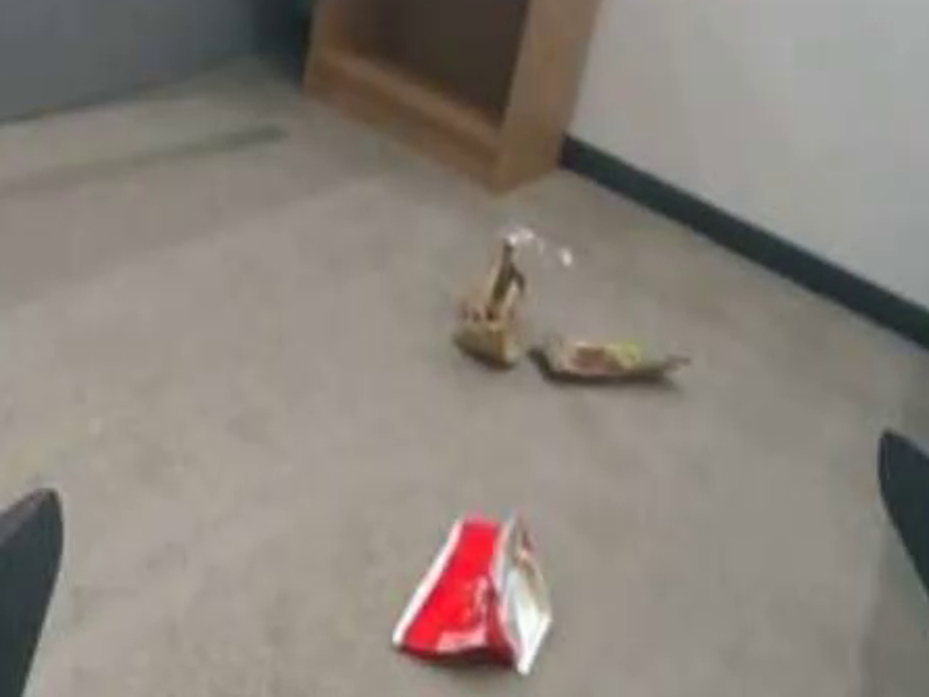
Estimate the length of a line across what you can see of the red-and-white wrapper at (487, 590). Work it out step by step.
Actual size ≈ 10.6 cm
Opposite edges: (422, 580), (550, 601)
Size in pixels = √((550 - 422)² + (601 - 580)²) = 130 px
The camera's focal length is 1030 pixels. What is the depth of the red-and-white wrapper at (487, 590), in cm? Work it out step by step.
Depth = focal length × actual size / size in pixels = 1030 × 10.6 / 130 = 84.0 cm
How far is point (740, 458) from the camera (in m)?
1.19
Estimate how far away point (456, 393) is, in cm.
111.0
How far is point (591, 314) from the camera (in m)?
1.41
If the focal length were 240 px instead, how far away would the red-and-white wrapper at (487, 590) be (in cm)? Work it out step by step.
Depth = focal length × actual size / size in pixels = 240 × 10.6 / 130 = 19.6 cm
